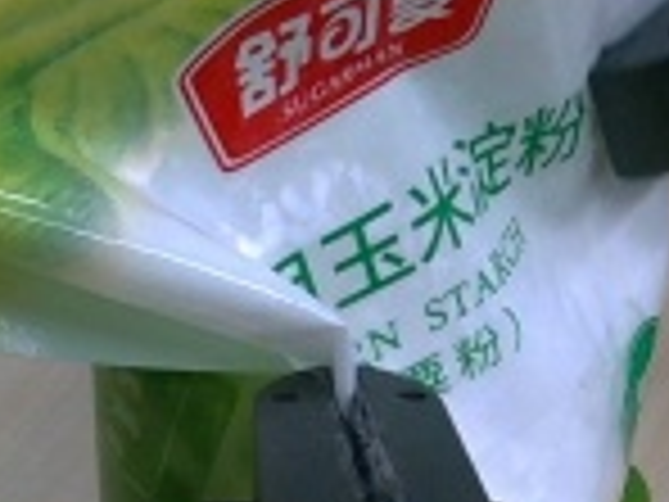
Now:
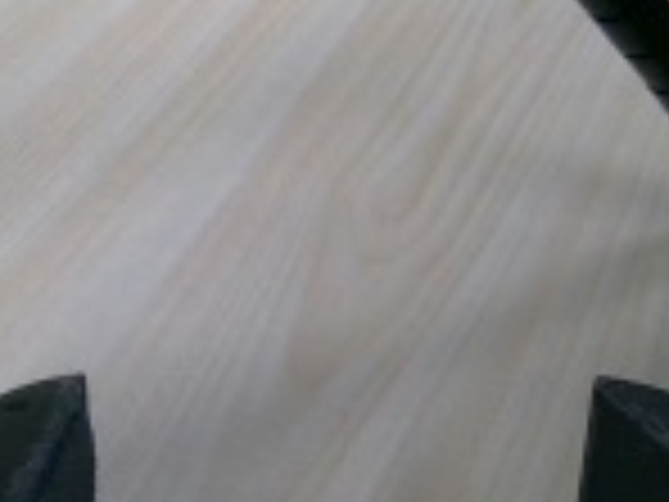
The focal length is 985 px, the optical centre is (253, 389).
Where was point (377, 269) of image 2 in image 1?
out of view
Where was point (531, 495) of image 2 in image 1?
out of view
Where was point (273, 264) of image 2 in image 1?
out of view
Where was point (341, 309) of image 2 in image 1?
out of view
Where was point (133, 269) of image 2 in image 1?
out of view
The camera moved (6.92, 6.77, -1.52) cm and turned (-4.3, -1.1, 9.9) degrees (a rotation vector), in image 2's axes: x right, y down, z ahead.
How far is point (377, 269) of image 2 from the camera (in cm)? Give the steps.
Match in image 1: out of view, so can't triangulate
Estimated depth: about 21.1 cm
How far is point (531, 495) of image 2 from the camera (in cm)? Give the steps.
Match in image 1: out of view, so can't triangulate
Estimated depth: about 17.9 cm
